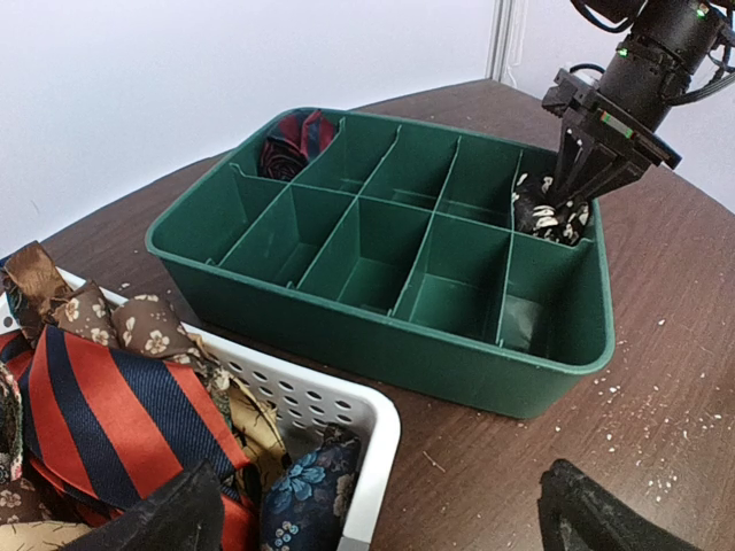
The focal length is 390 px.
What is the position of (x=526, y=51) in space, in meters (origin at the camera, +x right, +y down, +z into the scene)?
(0.317, -0.500, 0.673)

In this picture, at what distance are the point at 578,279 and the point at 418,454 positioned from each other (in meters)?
0.166

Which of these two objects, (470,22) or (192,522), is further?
(470,22)

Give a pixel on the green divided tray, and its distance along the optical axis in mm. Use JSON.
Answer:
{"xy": [345, 344], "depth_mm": 228}

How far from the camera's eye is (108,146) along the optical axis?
39.1 centimetres

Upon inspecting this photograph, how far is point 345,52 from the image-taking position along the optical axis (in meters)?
0.524

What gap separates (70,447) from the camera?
122 millimetres

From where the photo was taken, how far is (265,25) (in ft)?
1.399

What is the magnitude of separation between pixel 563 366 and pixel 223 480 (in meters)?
0.165

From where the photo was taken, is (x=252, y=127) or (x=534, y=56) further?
(x=534, y=56)

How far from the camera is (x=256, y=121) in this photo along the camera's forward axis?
0.511 metres

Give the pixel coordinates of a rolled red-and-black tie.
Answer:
[293, 138]

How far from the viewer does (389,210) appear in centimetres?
28.8

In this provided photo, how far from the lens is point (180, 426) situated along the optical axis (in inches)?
5.42

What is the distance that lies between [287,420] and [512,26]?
33.13 inches

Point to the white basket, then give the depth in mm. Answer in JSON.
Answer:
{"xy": [368, 419], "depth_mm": 168}

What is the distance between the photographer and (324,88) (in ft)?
1.791

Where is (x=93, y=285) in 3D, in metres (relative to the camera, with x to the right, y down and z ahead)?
(-0.140, -0.001, 0.156)

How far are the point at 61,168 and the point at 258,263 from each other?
0.345m

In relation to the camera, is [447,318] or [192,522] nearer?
[192,522]
